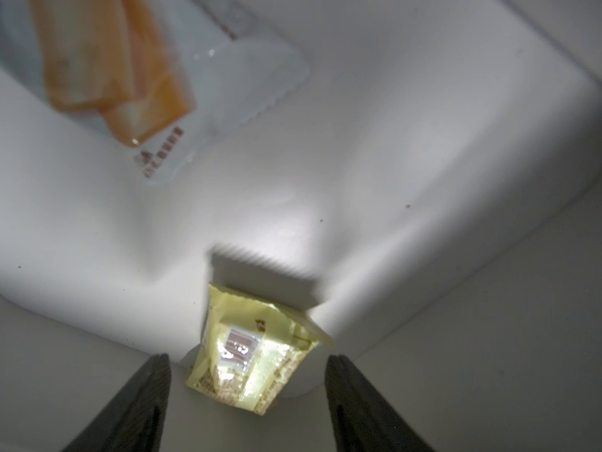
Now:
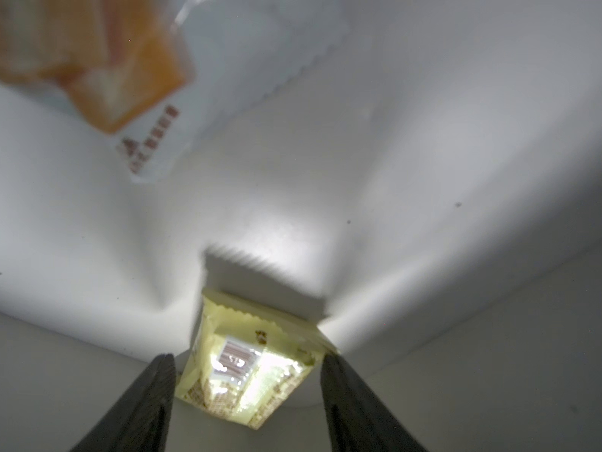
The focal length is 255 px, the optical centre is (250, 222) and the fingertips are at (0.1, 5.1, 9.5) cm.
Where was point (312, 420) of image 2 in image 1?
[312, 408]
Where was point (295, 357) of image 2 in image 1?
[291, 342]
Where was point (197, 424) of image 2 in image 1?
[204, 411]
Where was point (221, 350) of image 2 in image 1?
[227, 338]
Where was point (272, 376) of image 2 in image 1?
[272, 360]
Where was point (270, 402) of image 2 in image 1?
[272, 387]
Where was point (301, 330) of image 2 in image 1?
[295, 318]
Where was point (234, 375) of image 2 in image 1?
[239, 361]
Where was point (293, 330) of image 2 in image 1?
[288, 315]
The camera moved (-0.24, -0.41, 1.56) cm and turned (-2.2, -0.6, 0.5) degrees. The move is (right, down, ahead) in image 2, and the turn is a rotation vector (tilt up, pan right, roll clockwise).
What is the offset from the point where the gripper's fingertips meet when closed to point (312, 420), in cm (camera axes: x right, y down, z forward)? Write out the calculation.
Same point in image 1: (312, 408)
Lens distortion: small
With the camera's turn undone = (312, 408) rotated by (2.2, 0.6, -0.5) degrees = (315, 393)
Shift in y = 393 - 420 = -27 px
Pixels from centre = 393 - 222 = 171 px
Depth = (focal length * move down - pixels from centre * move ahead) / shift = (255 * (-0.41) - 171 * 1.56) / (-27) = (-104.55 - 266.76) / (-27) = -371.31 / (-27) = 13.8 cm
Right of the camera ~ 3.4 cm
Down from the camera ~ 10.0 cm
Offset = (right, down, depth) - fingertips = (3.4, 10.0, 13.8) - (0.1, 5.1, 9.5) = (3.3, 4.9, 4.3) cm
Would closing now pinch that exact spot? no
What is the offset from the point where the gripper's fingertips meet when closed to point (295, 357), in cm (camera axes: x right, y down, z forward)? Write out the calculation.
Same point in image 1: (291, 342)
Lens distortion: small
With the camera's turn undone = (291, 342) rotated by (2.2, 0.6, -0.5) degrees = (294, 330)
Shift in y = 330 - 357 = -27 px
Pixels from centre = 330 - 222 = 108 px
Depth = (focal length * move down - pixels from centre * move ahead) / shift = (255 * (-0.41) - 108 * 1.56) / (-27) = (-104.55 - 168.48) / (-27) = -273.03 / (-27) = 10.1 cm
Right of the camera ~ 1.8 cm
Down from the camera ~ 5.0 cm
Offset = (right, down, depth) - fingertips = (1.8, 5.0, 10.1) - (0.1, 5.1, 9.5) = (1.7, -0.1, 0.6) cm
Would closing now pinch that exact spot? maybe
